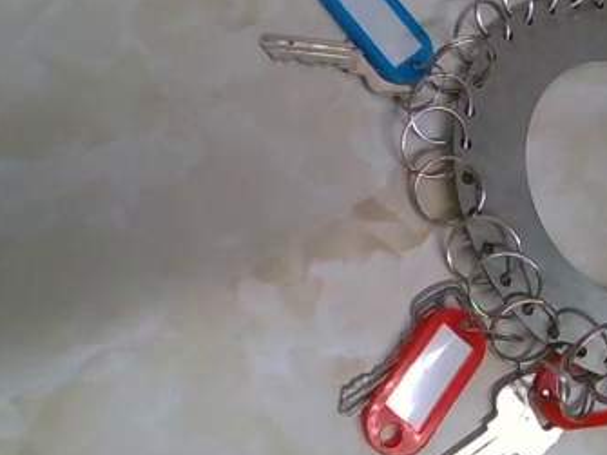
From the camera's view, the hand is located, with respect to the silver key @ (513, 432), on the left.
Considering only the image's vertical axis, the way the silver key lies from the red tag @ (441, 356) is down.
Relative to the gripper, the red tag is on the right.
